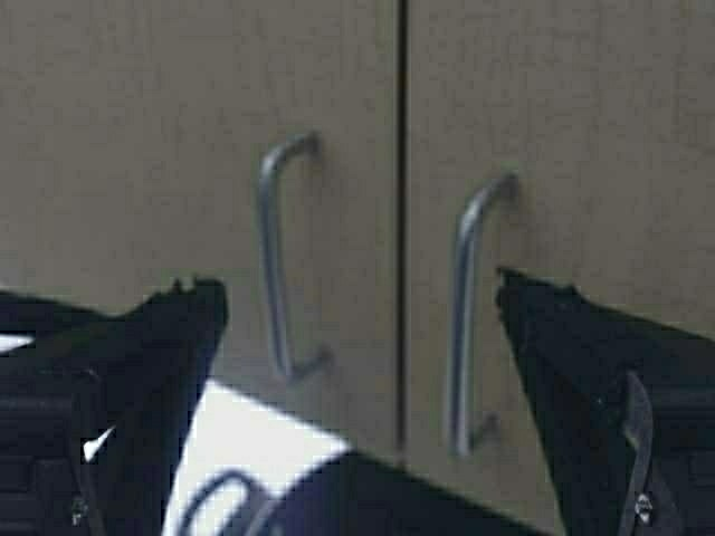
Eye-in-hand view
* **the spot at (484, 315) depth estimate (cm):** 25.8
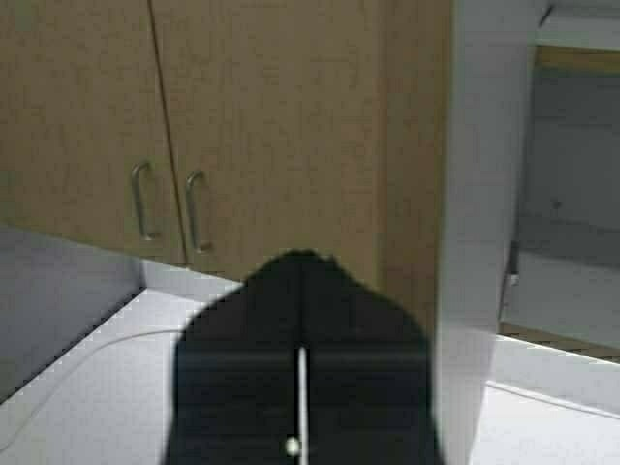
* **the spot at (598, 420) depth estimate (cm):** 98.2
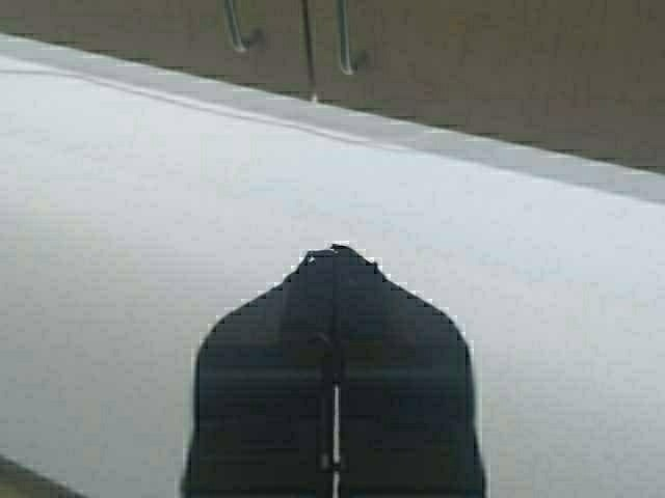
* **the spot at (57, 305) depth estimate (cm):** 70.2
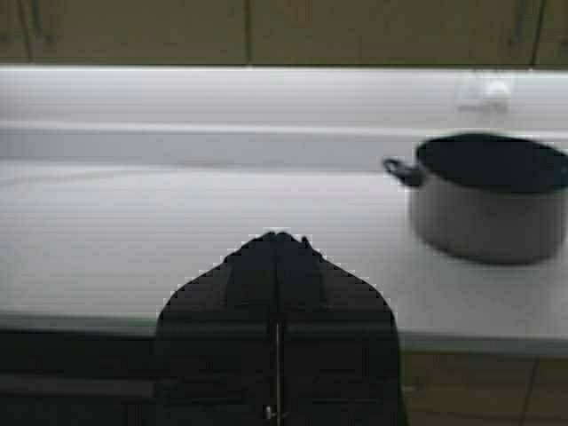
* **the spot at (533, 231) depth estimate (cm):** 89.2
